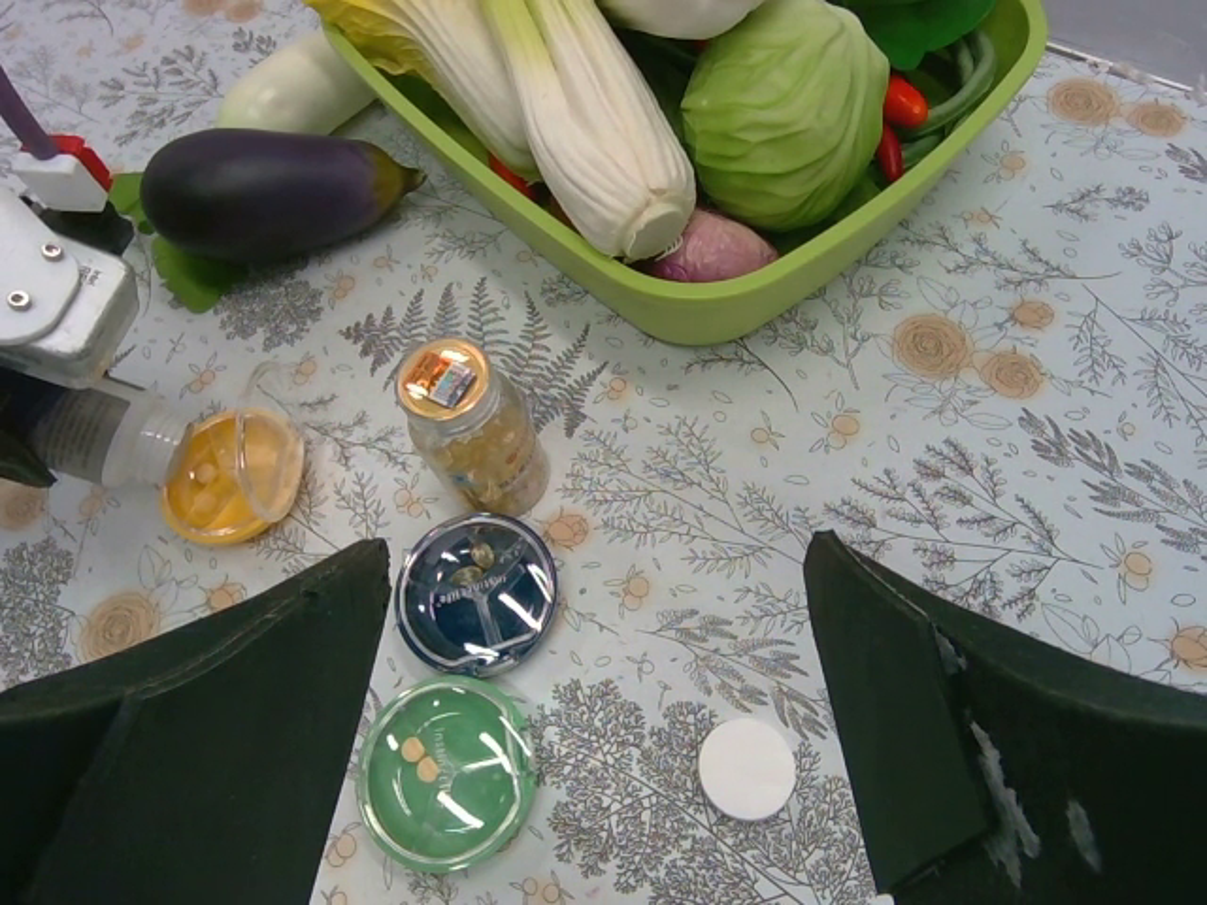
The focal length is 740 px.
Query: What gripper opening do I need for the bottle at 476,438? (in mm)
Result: Approximately 48 mm.
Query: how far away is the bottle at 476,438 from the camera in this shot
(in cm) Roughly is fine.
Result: The camera is 30 cm from the bottle at 476,438.
